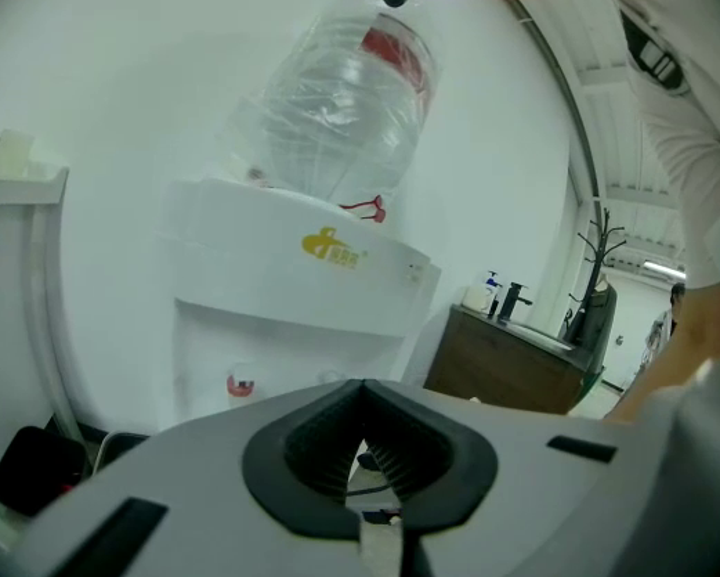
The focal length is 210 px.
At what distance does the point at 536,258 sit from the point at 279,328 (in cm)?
141.4

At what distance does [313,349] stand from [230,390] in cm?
11.1

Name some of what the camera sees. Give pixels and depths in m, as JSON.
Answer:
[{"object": "dispenser", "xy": [292, 294], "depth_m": 0.172}]

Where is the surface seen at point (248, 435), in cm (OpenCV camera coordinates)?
(-3.8, 5.0, 5.8)

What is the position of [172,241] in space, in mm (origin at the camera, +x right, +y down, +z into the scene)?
(-137, -34, 119)

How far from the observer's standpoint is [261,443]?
0.177 ft

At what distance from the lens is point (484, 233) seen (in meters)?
0.714

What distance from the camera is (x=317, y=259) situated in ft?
0.566

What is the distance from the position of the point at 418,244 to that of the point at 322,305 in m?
0.469

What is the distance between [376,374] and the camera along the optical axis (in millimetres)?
265

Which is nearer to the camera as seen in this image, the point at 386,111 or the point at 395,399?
the point at 395,399

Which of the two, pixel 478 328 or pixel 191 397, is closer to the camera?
pixel 191 397

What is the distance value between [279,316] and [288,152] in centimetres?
18.1

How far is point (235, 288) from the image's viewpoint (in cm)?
15.0

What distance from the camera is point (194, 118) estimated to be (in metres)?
0.260

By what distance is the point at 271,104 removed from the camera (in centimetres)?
18.4

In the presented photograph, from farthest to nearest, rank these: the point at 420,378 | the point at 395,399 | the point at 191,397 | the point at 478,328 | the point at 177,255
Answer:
1. the point at 420,378
2. the point at 478,328
3. the point at 191,397
4. the point at 177,255
5. the point at 395,399

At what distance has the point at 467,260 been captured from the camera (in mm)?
709
